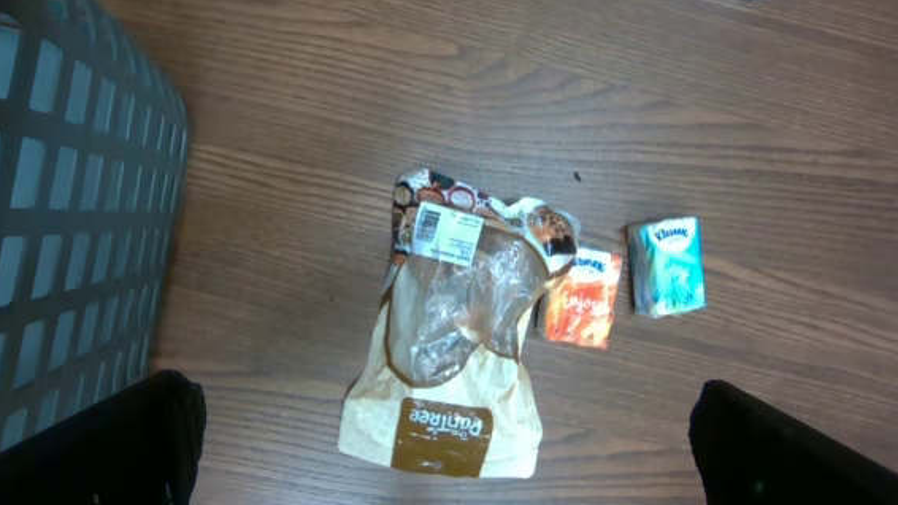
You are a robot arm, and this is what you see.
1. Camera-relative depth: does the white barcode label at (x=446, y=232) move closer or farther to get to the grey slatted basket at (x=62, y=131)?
closer
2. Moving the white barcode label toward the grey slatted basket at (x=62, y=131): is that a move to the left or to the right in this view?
left
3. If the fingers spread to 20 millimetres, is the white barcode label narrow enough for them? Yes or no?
no
